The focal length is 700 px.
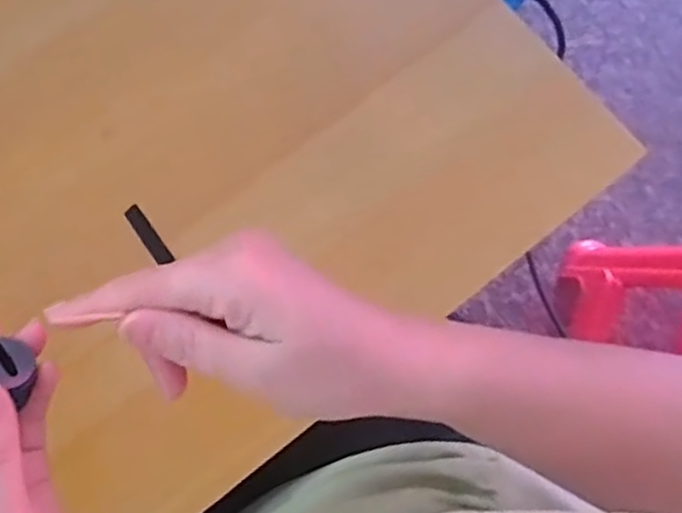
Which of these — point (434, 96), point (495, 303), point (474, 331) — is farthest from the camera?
point (495, 303)

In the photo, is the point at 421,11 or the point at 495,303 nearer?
the point at 421,11

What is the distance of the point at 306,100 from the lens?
18.48 inches

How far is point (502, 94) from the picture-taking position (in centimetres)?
47.1

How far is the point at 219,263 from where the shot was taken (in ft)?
0.88

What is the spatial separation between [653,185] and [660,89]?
0.16 m

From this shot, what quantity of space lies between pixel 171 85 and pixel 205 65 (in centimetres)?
2.7

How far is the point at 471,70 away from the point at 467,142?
47mm

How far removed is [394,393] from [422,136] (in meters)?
0.21

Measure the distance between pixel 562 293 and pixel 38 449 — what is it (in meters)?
0.85

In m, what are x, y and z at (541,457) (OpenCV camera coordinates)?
(0.082, 0.085, 0.361)

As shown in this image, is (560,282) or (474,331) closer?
(474,331)

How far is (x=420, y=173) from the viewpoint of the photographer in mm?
468

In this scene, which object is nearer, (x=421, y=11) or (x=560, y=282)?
(x=421, y=11)

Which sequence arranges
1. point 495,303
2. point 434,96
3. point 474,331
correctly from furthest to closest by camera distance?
point 495,303, point 434,96, point 474,331

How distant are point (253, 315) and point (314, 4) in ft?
0.91

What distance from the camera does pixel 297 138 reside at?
1.543 feet

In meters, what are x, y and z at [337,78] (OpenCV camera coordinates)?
(-0.004, -0.120, 0.469)

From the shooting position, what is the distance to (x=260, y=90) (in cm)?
46.8

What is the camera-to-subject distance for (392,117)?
0.47 metres

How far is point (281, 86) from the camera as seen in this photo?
1.537 ft

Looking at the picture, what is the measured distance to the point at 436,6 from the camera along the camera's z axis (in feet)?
1.55

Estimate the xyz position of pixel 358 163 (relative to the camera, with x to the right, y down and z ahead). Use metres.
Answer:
(0.008, -0.063, 0.470)
